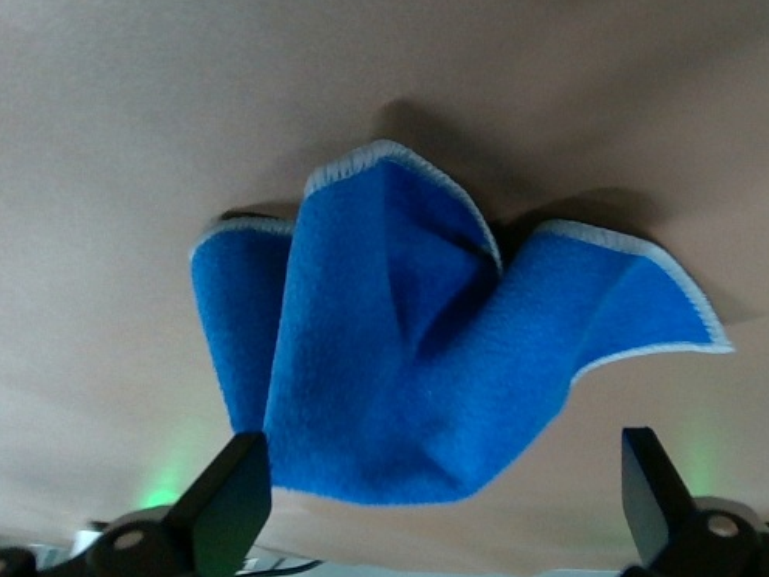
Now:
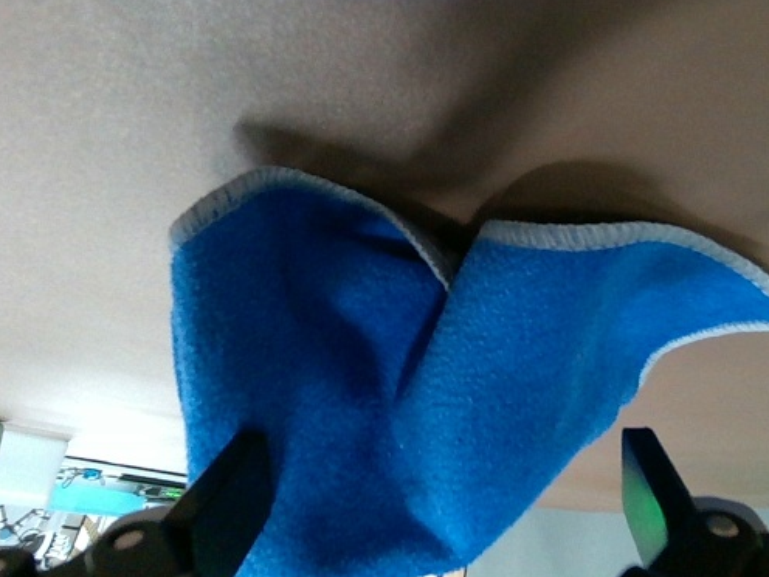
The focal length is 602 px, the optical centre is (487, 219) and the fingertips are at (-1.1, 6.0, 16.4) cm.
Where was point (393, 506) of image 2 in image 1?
[410, 444]
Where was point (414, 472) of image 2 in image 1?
[441, 413]
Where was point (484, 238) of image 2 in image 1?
[548, 231]
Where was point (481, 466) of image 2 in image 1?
[509, 407]
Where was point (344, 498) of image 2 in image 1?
[377, 430]
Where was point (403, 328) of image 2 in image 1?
[439, 298]
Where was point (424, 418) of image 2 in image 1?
[473, 363]
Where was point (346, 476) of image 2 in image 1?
[380, 412]
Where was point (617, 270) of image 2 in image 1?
[625, 275]
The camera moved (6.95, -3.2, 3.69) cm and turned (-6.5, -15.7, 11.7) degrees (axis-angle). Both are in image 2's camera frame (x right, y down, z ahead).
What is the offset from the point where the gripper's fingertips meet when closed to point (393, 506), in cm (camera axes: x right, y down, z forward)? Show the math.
Match in image 1: (410, 444)
Lens distortion: small
Without the rotation = (410, 444) rotated by (6.5, 15.7, -11.7) degrees = (614, 365)
Disparity in x = 614 - 393 = 221 px
Pixels from centre = 614 - 487 = 127 px
Depth = (focal length × move right - pixels from centre × move ahead) / disparity = (602 × 6.95 - 127 × 3.69) / 221 = (4183.9 - 468.63) / 221 = 3715.27 / 221 = 16.8 cm
Right of the camera = (x - centre x) × depth / focal length = (393 - 487) × 16.8 / 602 = -2.6 cm
Down from the camera = (y - centre y) × depth / focal length = (506 - 219) × 16.8 / 602 = 8.0 cm
Offset = (right, down, depth) - fingertips = (-2.6, 8.0, 16.8) - (-1.1, 6.0, 16.4) = (-1.5, 2.0, 0.4) cm
Would the fingertips close on that exact spot? no
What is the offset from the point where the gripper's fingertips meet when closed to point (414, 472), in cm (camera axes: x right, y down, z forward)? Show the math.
Match in image 1: (441, 413)
Lens distortion: small
Without the rotation = (441, 413) rotated by (6.5, 15.7, -11.7) degrees = (639, 332)
Disparity in x = 639 - 414 = 225 px
Pixels from centre = 639 - 487 = 152 px
Depth = (focal length × move right - pixels from centre × move ahead) / disparity = (602 × 6.95 - 152 × 3.69) / 225 = (4183.9 - 560.88) / 225 = 3623.02 / 225 = 16.1 cm
Right of the camera = (x - centre x) × depth / focal length = (414 - 487) × 16.1 / 602 = -2.0 cm
Down from the camera = (y - centre y) × depth / focal length = (472 - 219) × 16.1 / 602 = 6.8 cm
Offset = (right, down, depth) - fingertips = (-2.0, 6.8, 16.1) - (-1.1, 6.0, 16.4) = (-0.9, 0.8, -0.3) cm
Would the fingertips close on that exact spot? yes
